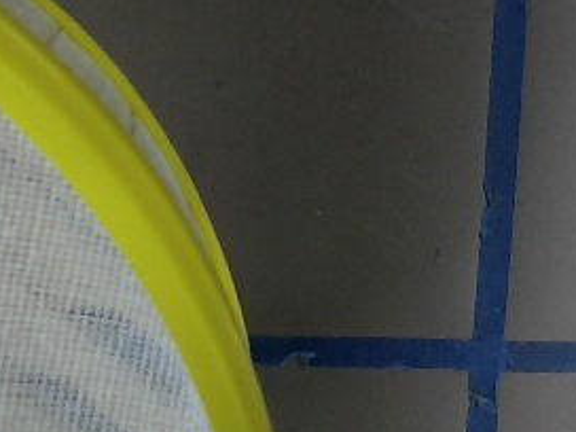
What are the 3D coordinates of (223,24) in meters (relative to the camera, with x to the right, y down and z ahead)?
(-0.019, -0.056, 0.288)

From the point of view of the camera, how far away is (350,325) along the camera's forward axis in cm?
31.0

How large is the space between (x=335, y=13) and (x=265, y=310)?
0.092 meters

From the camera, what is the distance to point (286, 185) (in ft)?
0.982

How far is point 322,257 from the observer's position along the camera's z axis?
1.000ft

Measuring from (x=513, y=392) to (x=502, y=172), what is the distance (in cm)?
7.1

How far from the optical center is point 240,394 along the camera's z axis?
0.124 m

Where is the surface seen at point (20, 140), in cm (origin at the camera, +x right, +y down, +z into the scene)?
(-3.7, -1.0, 13.4)

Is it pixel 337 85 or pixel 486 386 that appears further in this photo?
pixel 486 386

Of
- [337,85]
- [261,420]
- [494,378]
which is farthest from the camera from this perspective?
[494,378]

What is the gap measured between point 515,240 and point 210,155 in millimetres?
97

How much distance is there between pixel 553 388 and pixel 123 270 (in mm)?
215

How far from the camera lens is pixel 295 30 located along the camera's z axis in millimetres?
291

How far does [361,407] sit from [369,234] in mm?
56

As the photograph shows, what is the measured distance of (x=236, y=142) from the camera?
295mm

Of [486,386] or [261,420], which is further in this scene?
[486,386]

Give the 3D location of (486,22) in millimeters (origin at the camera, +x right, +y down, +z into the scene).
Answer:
(58, -57, 297)

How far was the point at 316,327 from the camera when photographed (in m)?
0.309

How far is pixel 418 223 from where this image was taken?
306 mm

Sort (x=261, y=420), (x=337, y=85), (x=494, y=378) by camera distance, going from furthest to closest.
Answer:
(x=494, y=378) → (x=337, y=85) → (x=261, y=420)

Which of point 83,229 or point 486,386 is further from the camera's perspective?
point 486,386

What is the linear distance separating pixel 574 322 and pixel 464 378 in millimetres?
38

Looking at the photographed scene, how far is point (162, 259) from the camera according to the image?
11.8cm
